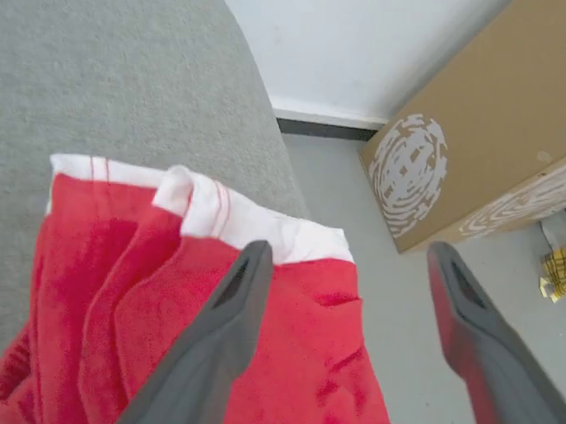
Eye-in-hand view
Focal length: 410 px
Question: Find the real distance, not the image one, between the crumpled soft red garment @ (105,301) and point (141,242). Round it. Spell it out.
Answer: two centimetres

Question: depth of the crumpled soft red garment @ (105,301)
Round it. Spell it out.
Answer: twelve centimetres

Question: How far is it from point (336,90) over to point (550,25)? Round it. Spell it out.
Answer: thirty-three centimetres

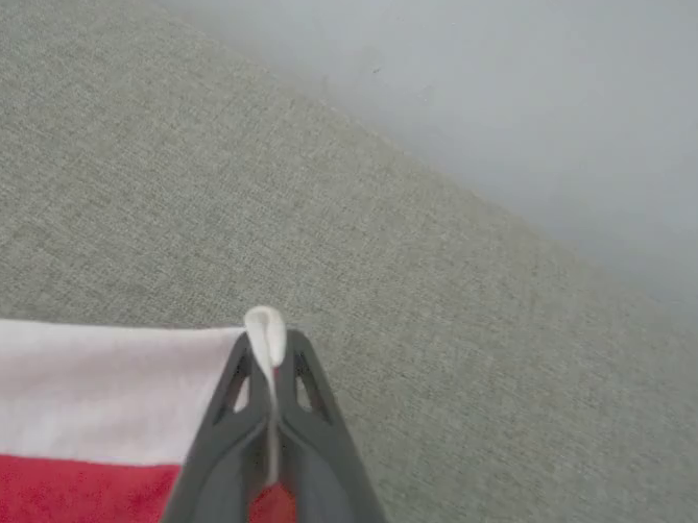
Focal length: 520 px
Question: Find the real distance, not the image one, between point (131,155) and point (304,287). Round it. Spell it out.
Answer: seven centimetres

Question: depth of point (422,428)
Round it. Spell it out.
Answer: fourteen centimetres

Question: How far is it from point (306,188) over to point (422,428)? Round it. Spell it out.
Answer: nine centimetres

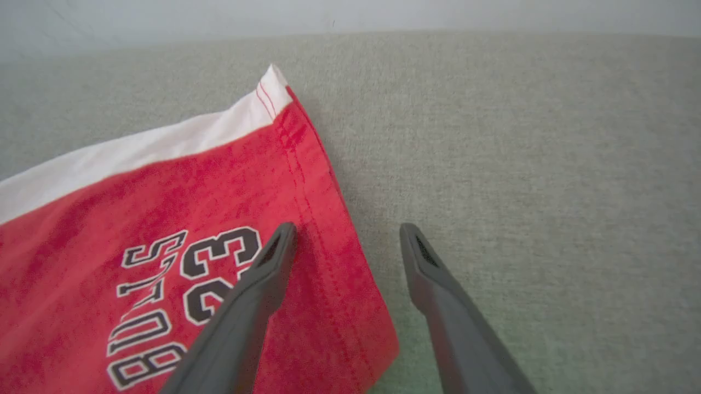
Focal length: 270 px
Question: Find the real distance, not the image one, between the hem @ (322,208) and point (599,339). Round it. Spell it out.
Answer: eleven centimetres

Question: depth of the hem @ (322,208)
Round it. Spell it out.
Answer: twelve centimetres

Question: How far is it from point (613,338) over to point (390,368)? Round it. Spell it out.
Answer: eight centimetres

